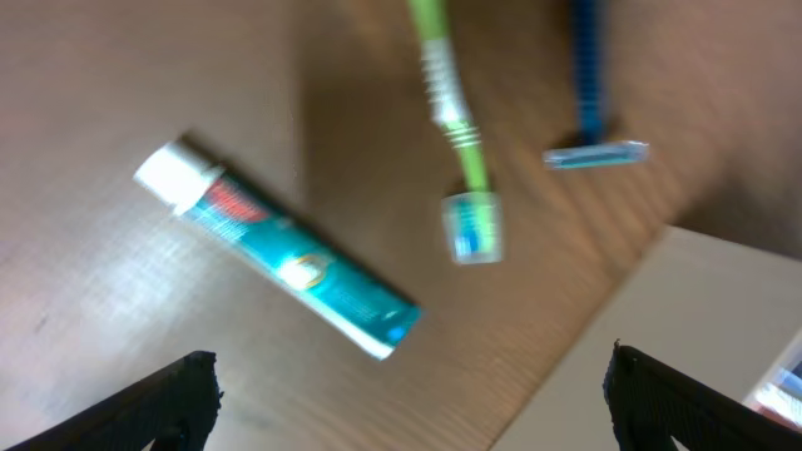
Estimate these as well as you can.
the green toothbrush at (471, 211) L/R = right
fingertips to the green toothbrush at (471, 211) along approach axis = 11.8 centimetres
